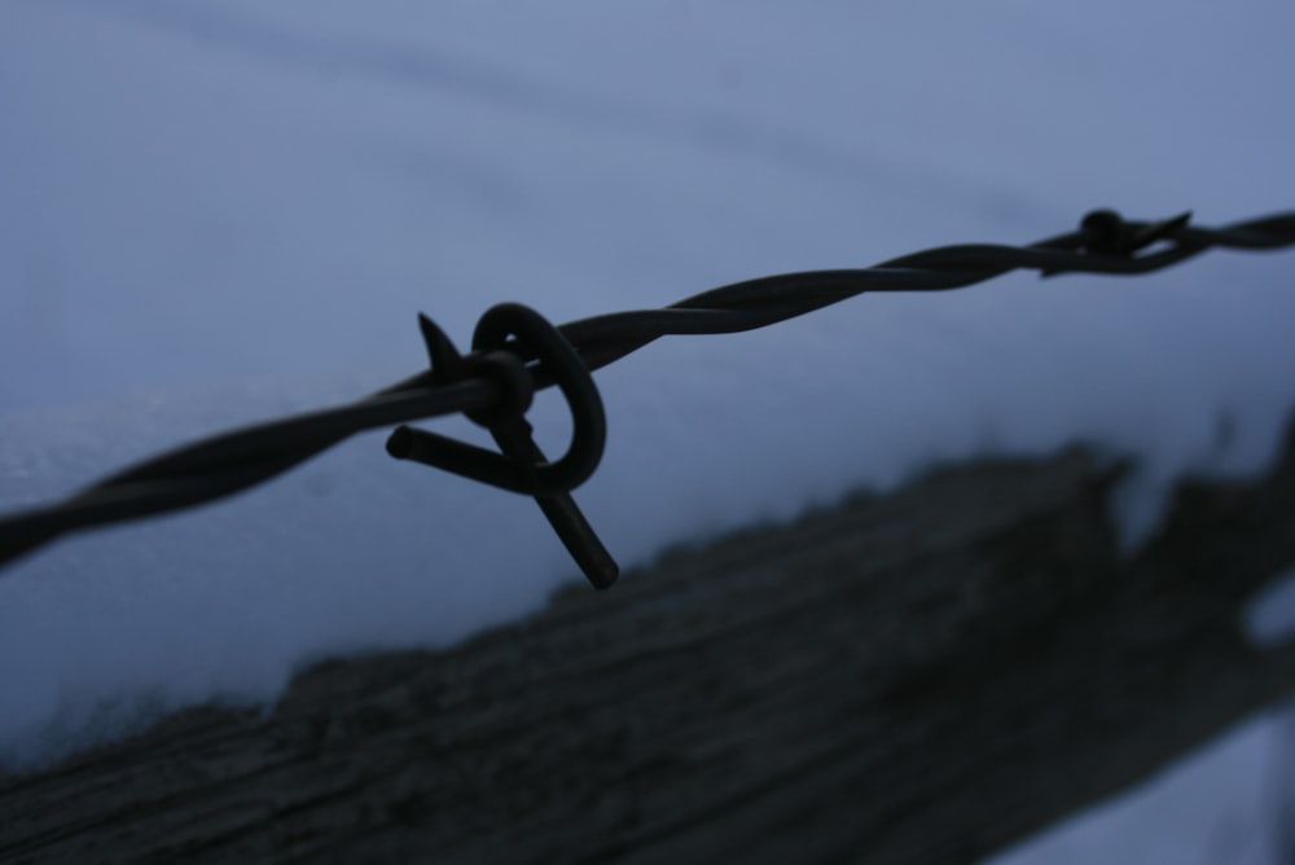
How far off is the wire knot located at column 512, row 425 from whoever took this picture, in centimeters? Relative to the camera, the wire knot located at column 512, row 425 sits at a depth of 15.1 cm.
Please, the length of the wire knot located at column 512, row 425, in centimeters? The longest visible dimension of the wire knot located at column 512, row 425 is 3.3 cm.
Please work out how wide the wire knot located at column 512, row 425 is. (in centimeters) Side to side, the width of the wire knot located at column 512, row 425 is about 2.1 cm.
